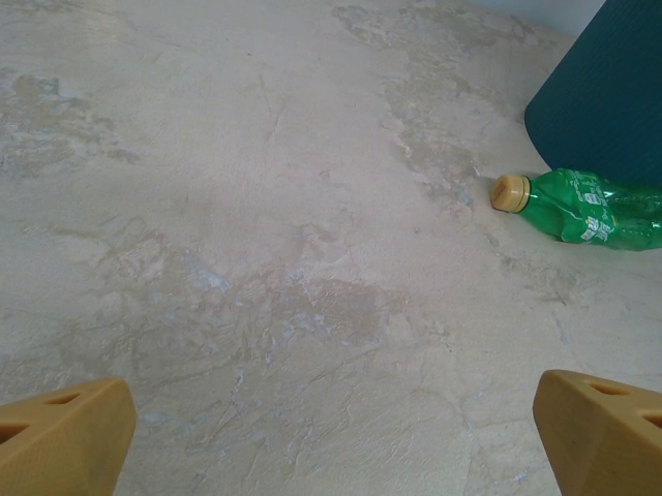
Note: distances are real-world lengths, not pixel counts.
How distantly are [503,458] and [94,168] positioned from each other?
29.6cm

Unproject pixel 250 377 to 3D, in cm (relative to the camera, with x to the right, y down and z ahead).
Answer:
(-3.9, 6.8, 20.8)

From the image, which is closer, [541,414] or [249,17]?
[541,414]

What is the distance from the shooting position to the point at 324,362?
22.5 cm

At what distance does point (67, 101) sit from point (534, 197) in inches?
14.05

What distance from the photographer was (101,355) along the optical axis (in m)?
0.192

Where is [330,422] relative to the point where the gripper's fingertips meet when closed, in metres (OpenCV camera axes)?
(0.001, 0.057, 0.115)

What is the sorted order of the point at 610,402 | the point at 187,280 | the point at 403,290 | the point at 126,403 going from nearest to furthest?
the point at 610,402
the point at 126,403
the point at 187,280
the point at 403,290

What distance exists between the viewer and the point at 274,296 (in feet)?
0.779

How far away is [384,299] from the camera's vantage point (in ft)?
0.854

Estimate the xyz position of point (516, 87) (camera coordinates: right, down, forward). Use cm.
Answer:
(23.3, -19.5, 49.1)

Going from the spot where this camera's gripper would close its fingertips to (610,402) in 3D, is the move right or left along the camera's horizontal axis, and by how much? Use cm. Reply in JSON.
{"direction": "right", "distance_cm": 4.9}

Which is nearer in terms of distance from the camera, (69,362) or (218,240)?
(69,362)

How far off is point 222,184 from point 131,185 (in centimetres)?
5.6

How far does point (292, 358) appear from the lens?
8.68 inches

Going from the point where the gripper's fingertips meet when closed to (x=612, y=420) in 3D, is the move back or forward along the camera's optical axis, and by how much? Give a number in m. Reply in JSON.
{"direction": "back", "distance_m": 0.029}

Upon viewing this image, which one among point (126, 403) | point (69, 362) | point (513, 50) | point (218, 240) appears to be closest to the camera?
point (126, 403)

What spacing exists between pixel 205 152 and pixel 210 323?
127mm

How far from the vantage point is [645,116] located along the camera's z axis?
33.5cm

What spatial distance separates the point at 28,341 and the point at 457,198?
304 mm

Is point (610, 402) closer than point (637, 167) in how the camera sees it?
Yes

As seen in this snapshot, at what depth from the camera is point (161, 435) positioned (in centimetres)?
18.2

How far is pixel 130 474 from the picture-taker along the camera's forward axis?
17.1 cm

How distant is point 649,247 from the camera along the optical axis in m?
0.345

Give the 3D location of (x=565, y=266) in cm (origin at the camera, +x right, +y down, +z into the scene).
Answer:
(19.9, 1.7, 33.4)

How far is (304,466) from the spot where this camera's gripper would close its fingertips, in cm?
12.4

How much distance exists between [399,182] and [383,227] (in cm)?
5.4
